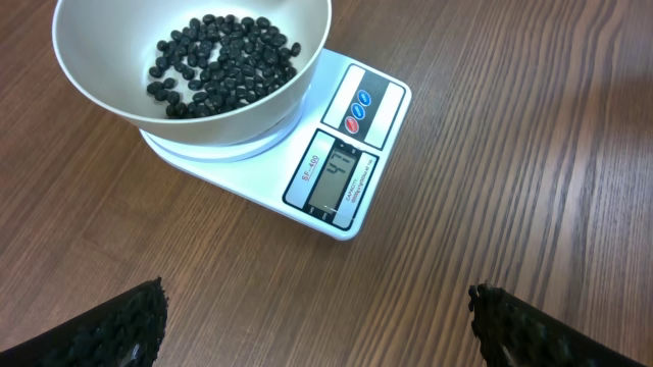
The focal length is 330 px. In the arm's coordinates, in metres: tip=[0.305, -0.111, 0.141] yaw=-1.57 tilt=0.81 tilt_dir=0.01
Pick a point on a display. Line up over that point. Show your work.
Display: at (334, 177)
Spot straight below the gripper: (325, 304)
Error right in the picture ≈ 0.005 m
Error up in the picture ≈ 0.093 m
Picture right, in the arm's axes = (cos(yaw), sin(yaw)) = (cos(-1.57), sin(-1.57)) = (0.001, -1.000)
Picture up, in the arm's axes = (-sin(yaw), cos(yaw)) = (1.000, 0.001)
Move = error right × picture right + error up × picture up = 0.005 × (0.001, -1.000) + 0.093 × (1.000, 0.001) = (0.093, -0.005) m
New position = tip + move = (0.305, -0.111) + (0.093, -0.005) = (0.398, -0.116) m
Distance to move = √(0.093² + (-0.005)²) = 0.093 m
Lined up already (within 0.02 m)? 0.093 ≥ 0.02, so no
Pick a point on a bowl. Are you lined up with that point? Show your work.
Bowl: at (107, 32)
Spot straight below the gripper: (325, 304)
Error right in the picture ≈ -0.156 m
Error up in the picture ≈ 0.178 m
Picture right, in the arm's axes = (cos(yaw), sin(yaw)) = (cos(-1.57), sin(-1.57)) = (0.001, -1.000)
Picture up, in the arm's axes = (-sin(yaw), cos(yaw)) = (1.000, 0.001)
Move = error right × picture right + error up × picture up = -0.156 × (0.001, -1.000) + 0.178 × (1.000, 0.001) = (0.178, 0.156) m
New position = tip + move = (0.305, -0.111) + (0.178, 0.156) = (0.483, 0.045) m
Distance to move = √(0.178² + 0.156²) = 0.237 m
Lined up (within 0.02 m)? 0.237 ≥ 0.02, so no
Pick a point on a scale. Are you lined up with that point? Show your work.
Scale: at (307, 168)
Spot straight below the gripper: (325, 304)
Error right in the picture ≈ -0.016 m
Error up in the picture ≈ 0.099 m
Picture right, in the arm's axes = (cos(yaw), sin(yaw)) = (cos(-1.57), sin(-1.57)) = (0.001, -1.000)
Picture up, in the arm's axes = (-sin(yaw), cos(yaw)) = (1.000, 0.001)
Move = error right × picture right + error up × picture up = -0.016 × (0.001, -1.000) + 0.099 × (1.000, 0.001) = (0.099, 0.016) m
New position = tip + move = (0.305, -0.111) + (0.099, 0.016) = (0.404, -0.095) m
Distance to move = √(0.099² + 0.016²) = 0.100 m
Lined up (within 0.02 m)? 0.100 ≥ 0.02, so no
